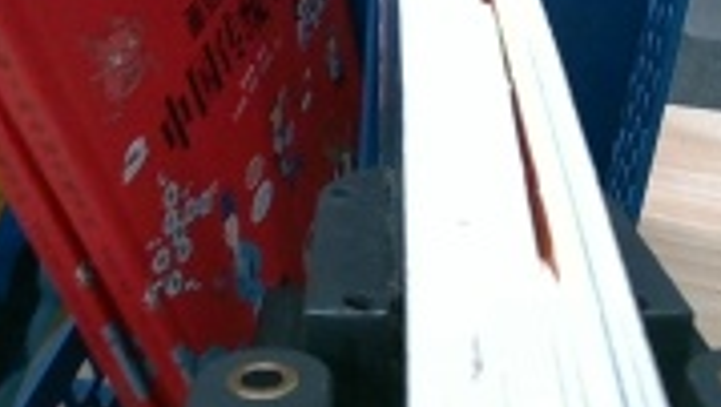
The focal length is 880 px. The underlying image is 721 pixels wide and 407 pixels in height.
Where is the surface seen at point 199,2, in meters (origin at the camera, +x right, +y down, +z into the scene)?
(-0.045, -0.056, 0.242)

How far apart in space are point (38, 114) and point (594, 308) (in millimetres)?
148

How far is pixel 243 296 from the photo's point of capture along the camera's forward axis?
0.927 ft

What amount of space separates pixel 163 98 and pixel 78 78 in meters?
0.036

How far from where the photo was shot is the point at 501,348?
70 mm

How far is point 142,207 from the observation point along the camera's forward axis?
0.736 ft

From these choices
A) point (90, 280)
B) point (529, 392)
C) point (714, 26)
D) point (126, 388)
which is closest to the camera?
point (529, 392)

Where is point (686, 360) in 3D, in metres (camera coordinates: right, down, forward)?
(0.030, 0.014, 0.079)

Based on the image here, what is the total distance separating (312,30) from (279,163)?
5.5cm

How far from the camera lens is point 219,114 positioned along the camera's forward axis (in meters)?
0.259

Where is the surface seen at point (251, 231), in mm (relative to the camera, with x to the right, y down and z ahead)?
(-35, 9, 286)

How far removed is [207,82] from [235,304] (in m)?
0.071

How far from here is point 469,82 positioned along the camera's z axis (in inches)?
3.78

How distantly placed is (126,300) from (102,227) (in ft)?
0.093

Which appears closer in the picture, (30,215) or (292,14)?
(30,215)

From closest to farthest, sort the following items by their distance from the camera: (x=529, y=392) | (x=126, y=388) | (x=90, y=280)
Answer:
1. (x=529, y=392)
2. (x=90, y=280)
3. (x=126, y=388)

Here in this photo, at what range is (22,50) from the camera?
17.7cm

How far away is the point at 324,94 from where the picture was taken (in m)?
0.339

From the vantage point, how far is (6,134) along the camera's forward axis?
0.200 meters

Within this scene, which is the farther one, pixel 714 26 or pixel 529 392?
pixel 714 26

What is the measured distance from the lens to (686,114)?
475 mm

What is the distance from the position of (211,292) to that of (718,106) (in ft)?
4.296

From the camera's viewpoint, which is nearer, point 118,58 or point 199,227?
point 118,58
